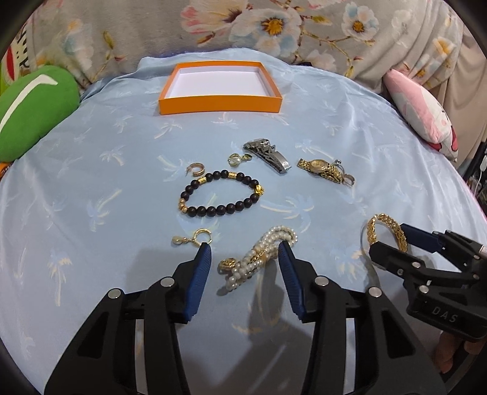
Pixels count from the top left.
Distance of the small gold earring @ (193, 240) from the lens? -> 13.6 cm
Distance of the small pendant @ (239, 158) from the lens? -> 20.1 cm
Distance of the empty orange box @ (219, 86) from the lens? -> 35.8 cm
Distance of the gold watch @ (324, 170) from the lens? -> 19.3 cm
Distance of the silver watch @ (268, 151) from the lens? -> 20.2 cm
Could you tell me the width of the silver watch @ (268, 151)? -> 2.2 cm
